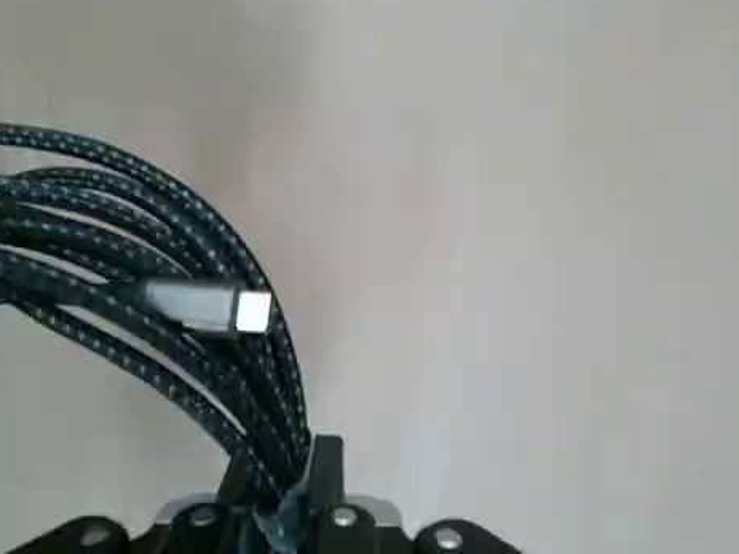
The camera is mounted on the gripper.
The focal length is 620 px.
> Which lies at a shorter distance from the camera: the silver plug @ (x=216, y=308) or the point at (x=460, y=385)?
The nearer one is the silver plug @ (x=216, y=308).
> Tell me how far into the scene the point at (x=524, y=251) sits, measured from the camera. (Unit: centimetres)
It's roughly 34.5 centimetres from the lens.
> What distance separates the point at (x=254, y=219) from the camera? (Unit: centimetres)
32.0 centimetres or so.
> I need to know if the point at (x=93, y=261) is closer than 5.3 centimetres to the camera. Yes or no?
no
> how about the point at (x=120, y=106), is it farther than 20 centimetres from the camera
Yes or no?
yes
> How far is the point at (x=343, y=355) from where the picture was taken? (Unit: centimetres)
Maybe 35.0 centimetres.
